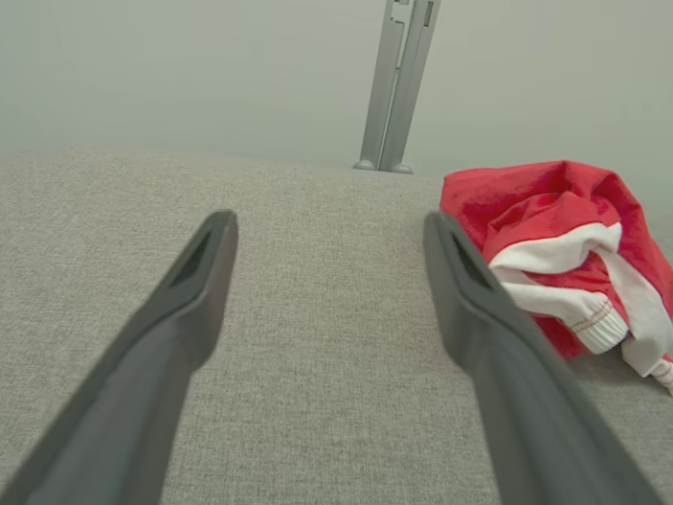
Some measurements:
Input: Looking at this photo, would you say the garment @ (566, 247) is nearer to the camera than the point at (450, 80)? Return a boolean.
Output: true
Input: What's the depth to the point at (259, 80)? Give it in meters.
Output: 0.692m.
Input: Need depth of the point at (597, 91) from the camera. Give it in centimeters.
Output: 72.5cm.
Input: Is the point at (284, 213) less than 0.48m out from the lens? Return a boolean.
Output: true
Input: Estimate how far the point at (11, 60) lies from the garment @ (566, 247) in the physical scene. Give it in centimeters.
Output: roughly 79.4cm
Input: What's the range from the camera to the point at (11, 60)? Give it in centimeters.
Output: I'd say 65.4cm.
